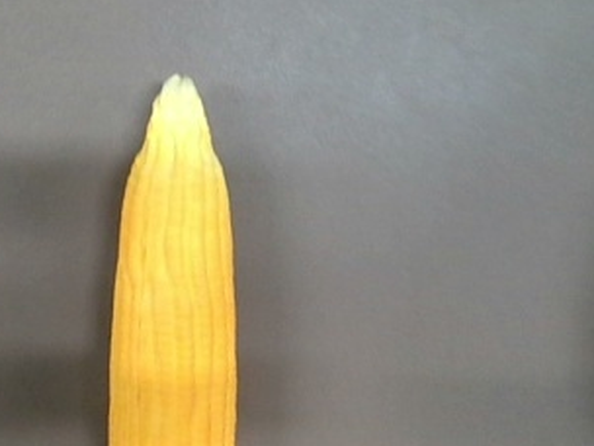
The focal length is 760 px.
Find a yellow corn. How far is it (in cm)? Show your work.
Position in the image: (172, 356)
Endpoints: (112, 340), (235, 340)
Size in pixels = 235 - 112 = 123 px
Actual size ~ 4.5 cm
Distance from the camera = focal length * actual size / size in pixels = 760 * 4.5 / 123 = 27.8 cm
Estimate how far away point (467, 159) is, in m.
0.30
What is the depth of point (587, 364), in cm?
31.5
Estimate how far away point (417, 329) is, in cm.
31.2
